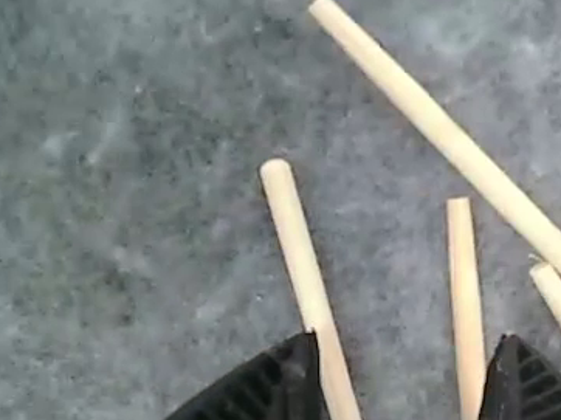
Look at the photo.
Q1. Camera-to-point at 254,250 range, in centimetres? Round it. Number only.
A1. 14

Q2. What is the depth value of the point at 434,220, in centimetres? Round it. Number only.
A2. 14

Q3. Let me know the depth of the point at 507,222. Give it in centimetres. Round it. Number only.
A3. 14

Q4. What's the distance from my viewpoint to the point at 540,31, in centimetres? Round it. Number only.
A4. 14

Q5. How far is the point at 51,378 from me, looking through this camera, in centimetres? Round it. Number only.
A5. 14

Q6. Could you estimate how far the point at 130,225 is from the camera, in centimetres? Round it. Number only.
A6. 14

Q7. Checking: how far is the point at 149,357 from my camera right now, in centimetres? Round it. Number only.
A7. 14

